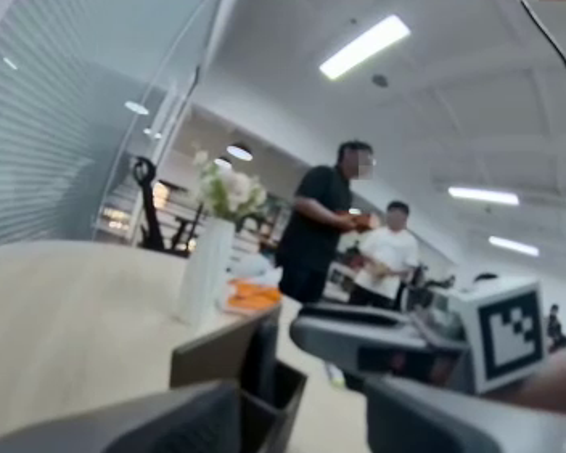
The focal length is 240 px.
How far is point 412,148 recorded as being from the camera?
4330 millimetres

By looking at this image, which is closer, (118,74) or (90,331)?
(90,331)

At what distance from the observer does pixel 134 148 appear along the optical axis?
149.2cm

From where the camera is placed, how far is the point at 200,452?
2.20 inches

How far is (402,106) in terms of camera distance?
11.502 feet

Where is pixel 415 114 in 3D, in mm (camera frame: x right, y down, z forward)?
(2100, -1879, 3511)

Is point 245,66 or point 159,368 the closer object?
point 159,368

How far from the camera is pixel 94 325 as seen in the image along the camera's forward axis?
306mm

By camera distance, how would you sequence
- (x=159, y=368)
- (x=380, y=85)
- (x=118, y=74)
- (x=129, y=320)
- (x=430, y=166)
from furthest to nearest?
(x=430, y=166) → (x=380, y=85) → (x=118, y=74) → (x=129, y=320) → (x=159, y=368)

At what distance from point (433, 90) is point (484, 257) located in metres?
4.04

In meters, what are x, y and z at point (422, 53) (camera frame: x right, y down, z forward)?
(1.666, -2.231, 2.491)

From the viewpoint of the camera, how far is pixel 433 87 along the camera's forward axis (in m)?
2.85

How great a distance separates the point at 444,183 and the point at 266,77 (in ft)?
13.20

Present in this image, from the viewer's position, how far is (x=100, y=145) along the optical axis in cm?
91.9

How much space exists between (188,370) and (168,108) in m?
2.33

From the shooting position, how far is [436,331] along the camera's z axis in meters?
0.15

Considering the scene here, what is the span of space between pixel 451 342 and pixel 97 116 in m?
1.15

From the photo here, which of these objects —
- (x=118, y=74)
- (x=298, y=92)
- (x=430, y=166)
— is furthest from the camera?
(x=430, y=166)

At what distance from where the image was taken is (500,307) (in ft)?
0.38

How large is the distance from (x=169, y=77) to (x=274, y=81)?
2.39m

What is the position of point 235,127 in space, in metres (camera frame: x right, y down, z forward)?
(-0.695, -1.449, 3.473)

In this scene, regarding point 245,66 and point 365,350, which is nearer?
point 365,350

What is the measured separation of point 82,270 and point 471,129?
4508 mm
